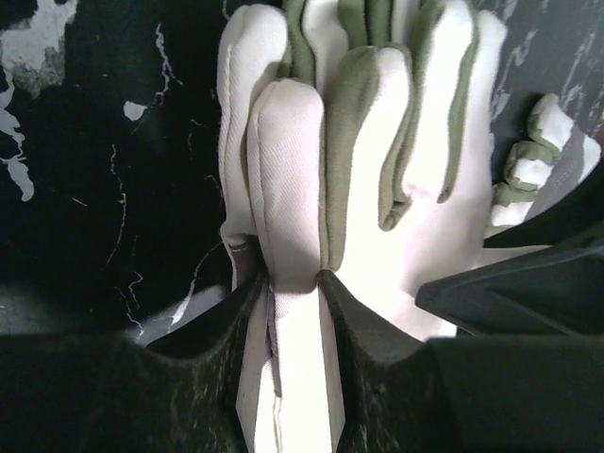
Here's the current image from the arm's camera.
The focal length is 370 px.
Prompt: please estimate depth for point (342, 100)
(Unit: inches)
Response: I'd say 4.9 in.

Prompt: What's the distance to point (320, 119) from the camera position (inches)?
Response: Looks like 4.6 in.

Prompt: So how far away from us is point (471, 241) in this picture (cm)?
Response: I'd say 20.3 cm.

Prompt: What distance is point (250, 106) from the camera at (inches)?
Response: Around 4.3 in.

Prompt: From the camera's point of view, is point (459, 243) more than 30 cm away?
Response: No

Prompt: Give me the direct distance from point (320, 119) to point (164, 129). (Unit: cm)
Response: Around 4.7 cm, point to point.

